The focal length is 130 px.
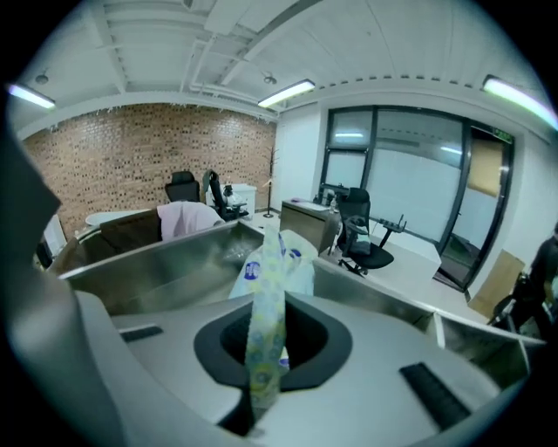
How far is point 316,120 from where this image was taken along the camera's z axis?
2.32 m

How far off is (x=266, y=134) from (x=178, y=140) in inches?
84.13

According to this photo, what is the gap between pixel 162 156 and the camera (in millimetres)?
1916

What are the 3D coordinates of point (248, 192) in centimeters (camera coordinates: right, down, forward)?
(-65.9, -67.4, 288.4)

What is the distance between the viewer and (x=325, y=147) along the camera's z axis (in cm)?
260.3

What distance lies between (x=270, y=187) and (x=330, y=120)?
230.4 cm

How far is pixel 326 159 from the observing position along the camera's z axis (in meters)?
2.68

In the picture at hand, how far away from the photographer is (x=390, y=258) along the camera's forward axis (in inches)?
42.98

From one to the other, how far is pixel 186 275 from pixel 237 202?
7.550ft

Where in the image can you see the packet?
(267, 280)

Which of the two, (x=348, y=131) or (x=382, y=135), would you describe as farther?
(x=348, y=131)

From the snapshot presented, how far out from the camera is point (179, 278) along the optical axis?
7.76 inches

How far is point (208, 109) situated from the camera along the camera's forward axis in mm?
2066

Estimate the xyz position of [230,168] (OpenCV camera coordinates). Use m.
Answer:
(-1.114, -1.276, 2.917)

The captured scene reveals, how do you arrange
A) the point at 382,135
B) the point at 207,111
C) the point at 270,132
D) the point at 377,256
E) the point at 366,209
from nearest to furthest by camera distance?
the point at 377,256 < the point at 366,209 < the point at 382,135 < the point at 207,111 < the point at 270,132

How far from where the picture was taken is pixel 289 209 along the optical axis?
194.9cm

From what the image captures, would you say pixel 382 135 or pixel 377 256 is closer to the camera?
pixel 377 256

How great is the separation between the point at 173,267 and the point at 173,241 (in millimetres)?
52
